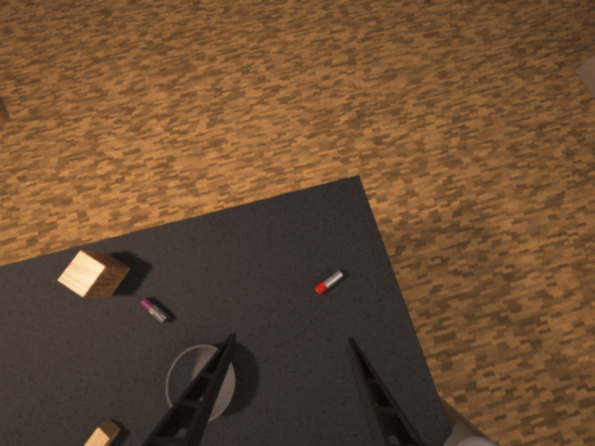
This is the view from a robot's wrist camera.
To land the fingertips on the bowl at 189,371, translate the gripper 16.4 centimetres left, 19.9 centimetres down and 21.1 centimetres forward.
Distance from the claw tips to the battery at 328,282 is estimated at 26.4 centimetres.
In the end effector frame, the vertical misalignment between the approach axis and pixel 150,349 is 17.6 centimetres down.
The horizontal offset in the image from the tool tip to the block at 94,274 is 30.3 centimetres left.
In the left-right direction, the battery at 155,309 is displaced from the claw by 22.6 centimetres left.
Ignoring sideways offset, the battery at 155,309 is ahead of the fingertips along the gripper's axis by 23.8 centimetres.
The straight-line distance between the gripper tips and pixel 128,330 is 39.3 centimetres.
